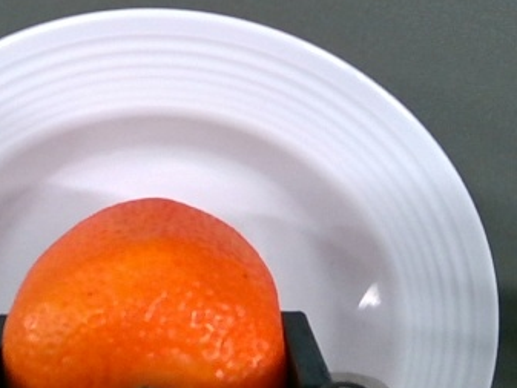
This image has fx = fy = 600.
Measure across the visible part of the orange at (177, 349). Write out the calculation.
Actual size: about 6.0 cm
Opposite edges: (2, 349), (284, 349)
Apparent size = 284 - 2 = 282 px
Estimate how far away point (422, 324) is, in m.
0.191
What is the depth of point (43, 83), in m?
0.179
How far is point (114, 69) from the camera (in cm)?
17.9
